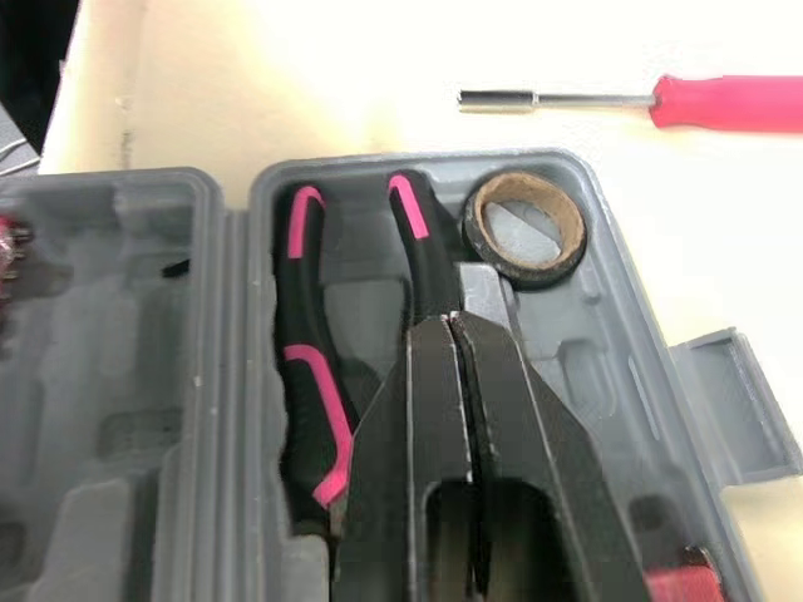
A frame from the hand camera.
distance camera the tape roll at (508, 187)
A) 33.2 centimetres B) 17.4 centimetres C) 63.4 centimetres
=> B) 17.4 centimetres
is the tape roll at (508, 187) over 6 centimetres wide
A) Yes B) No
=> B) No
